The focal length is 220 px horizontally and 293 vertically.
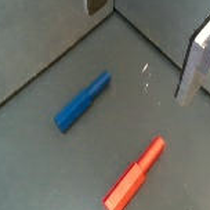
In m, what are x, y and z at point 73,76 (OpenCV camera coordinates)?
(-0.052, -0.037, 0.372)

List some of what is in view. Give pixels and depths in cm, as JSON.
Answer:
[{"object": "red peg", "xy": [134, 177], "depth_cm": 27.3}]

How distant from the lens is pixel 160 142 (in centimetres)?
29.4

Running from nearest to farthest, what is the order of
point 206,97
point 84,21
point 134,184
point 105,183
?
point 134,184
point 105,183
point 206,97
point 84,21

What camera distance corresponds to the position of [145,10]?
391 mm

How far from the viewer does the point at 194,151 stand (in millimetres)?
303

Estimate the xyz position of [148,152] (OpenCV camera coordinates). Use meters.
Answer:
(0.059, 0.048, 0.289)

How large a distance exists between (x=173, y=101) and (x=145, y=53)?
8.8cm

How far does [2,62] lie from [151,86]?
0.777 ft

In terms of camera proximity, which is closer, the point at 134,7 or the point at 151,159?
the point at 151,159

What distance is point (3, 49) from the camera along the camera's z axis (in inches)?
13.50

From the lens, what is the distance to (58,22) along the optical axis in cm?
37.7

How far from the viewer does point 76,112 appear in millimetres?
326

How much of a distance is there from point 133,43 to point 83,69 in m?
0.10

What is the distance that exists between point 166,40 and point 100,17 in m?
0.13

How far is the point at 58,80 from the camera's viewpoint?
370 millimetres

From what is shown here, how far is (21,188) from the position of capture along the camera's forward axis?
0.982 feet

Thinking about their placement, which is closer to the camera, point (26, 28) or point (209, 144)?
point (209, 144)
